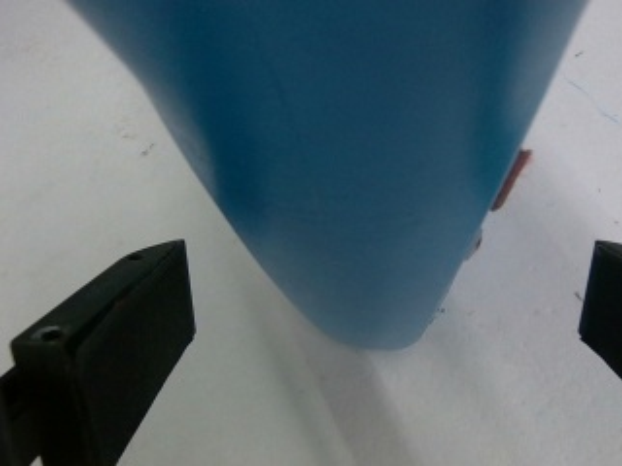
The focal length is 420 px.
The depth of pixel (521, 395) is 139 mm.
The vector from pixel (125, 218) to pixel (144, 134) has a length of 42 mm.
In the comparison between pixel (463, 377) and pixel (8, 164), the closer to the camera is pixel (463, 377).
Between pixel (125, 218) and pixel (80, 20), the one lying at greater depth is pixel (80, 20).
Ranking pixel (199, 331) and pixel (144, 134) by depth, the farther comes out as pixel (144, 134).
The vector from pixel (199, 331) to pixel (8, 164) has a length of 129 mm.
